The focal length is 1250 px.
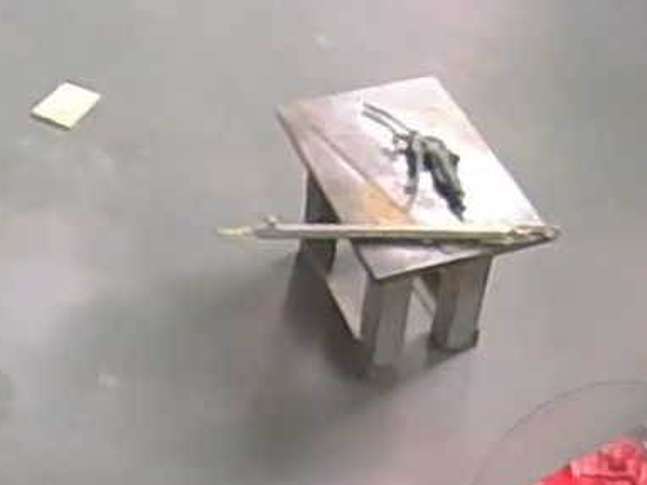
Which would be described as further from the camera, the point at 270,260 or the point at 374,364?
the point at 270,260

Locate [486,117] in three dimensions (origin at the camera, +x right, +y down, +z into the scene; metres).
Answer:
(0.306, -0.236, 2.342)

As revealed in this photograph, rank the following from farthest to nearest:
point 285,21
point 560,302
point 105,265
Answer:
1. point 285,21
2. point 560,302
3. point 105,265

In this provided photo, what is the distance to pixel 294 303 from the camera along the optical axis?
6.078ft

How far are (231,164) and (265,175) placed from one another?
6.0cm

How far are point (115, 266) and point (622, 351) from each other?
0.832m

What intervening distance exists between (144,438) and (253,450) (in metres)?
0.156

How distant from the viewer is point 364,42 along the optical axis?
2.374 metres

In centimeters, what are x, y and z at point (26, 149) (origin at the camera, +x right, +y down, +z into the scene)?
(-49.2, -15.4, 209.7)

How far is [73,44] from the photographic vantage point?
229.3 centimetres

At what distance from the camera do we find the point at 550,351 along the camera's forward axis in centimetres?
201.7

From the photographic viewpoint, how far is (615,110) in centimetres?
230.0

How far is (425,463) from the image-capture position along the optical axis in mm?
1523

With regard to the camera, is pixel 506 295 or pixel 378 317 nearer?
pixel 378 317

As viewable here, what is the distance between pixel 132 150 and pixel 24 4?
0.441 m

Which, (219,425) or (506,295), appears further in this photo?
(506,295)

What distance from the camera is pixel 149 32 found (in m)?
2.326

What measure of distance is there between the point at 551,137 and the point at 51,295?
0.979 metres

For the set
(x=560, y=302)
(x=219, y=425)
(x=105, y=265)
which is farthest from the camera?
(x=560, y=302)

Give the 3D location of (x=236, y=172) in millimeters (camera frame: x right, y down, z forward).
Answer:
(-144, -116, 2091)

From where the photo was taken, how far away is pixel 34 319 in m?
1.829

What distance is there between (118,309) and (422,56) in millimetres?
840

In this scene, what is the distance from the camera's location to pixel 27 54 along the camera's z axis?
225.8 cm
